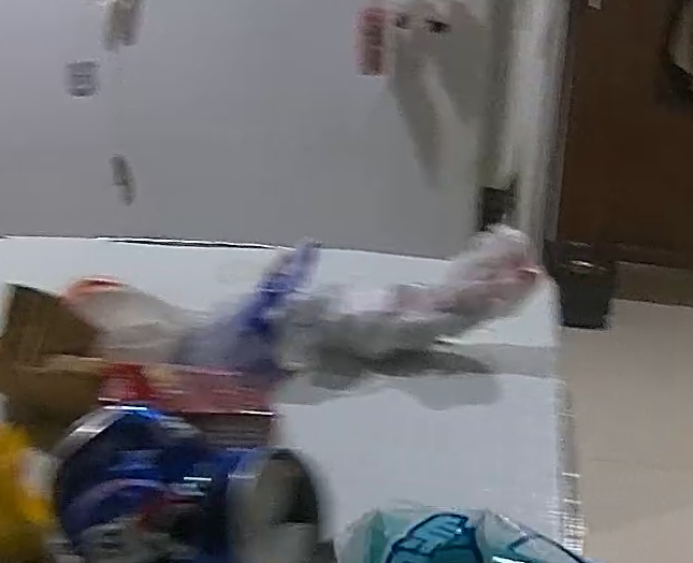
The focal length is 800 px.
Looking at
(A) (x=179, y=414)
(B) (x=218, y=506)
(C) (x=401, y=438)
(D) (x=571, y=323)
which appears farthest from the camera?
(D) (x=571, y=323)

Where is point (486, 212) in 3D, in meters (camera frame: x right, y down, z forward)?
(0.217, -0.111, 1.254)

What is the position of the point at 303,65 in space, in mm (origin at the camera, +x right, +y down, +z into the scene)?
(-73, -335, 1214)

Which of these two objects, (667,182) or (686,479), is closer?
(686,479)

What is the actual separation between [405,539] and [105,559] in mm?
194

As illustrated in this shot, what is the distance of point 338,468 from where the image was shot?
15.17 inches

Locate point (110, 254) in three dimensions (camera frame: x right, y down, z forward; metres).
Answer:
(-0.226, -0.031, 0.746)

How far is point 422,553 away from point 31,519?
0.769ft

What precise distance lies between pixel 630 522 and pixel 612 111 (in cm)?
200.3

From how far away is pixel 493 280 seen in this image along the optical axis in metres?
0.489

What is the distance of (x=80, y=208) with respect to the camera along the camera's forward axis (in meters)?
1.374

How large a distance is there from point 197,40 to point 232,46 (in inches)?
2.47

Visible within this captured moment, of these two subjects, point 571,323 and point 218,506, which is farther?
point 571,323

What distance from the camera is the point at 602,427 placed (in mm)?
1984

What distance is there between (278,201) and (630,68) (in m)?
2.248

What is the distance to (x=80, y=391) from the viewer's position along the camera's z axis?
1.276ft

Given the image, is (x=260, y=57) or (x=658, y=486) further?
(x=658, y=486)

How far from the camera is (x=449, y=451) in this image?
1.310 feet

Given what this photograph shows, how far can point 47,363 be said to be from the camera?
399 mm

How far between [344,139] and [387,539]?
1140mm

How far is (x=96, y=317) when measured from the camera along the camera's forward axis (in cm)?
45.0

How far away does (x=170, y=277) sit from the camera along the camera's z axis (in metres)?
0.676

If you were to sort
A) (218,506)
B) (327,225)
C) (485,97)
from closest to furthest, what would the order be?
(218,506) → (485,97) → (327,225)
